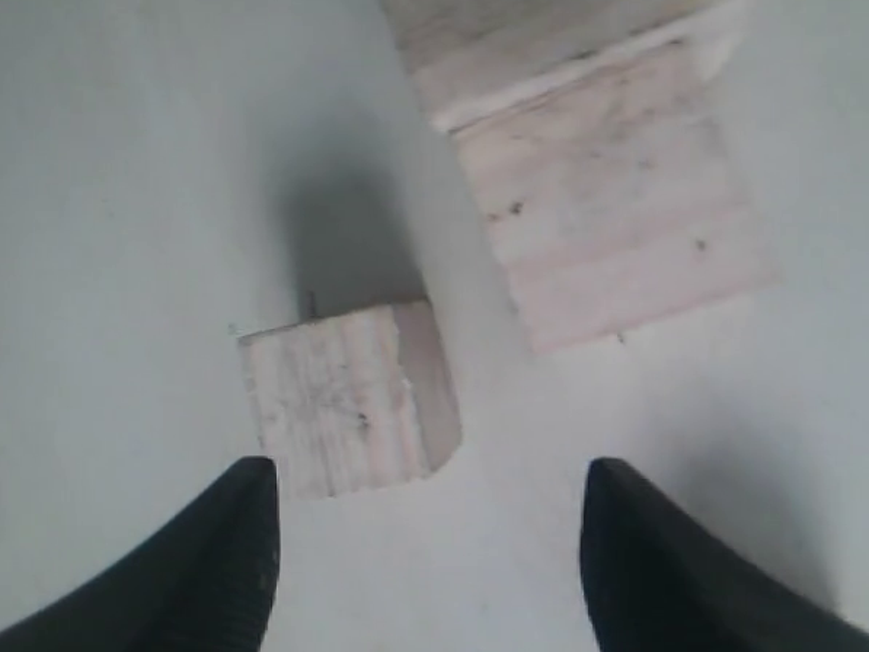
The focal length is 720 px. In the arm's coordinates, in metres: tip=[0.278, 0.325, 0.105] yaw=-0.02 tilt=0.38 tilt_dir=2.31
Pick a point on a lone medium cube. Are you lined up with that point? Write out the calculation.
Lone medium cube: pixel (347, 398)
Spot straight below the gripper: (524, 384)
Error right in the image ≈ -0.044 m
Error up in the image ≈ 0.001 m
Image right, in the arm's axes = (cos(yaw), sin(yaw)) = (cos(-0.02), sin(-0.02)) = (1.000, -0.020)
Image up, in the arm's axes = (-sin(yaw), cos(yaw)) = (0.020, 1.000)
Move = error right × image right + error up × image up = -0.044 × (1.000, -0.020) + 0.001 × (0.020, 1.000) = (-0.044, 0.002) m
New position = tip + move = (0.278, 0.325) + (-0.044, 0.002) = (0.234, 0.327) m
Length of the move = √((-0.044)² + 0.002²) = 0.044 m
Lined up (within 0.02 m)? 0.044 ≥ 0.02, so no
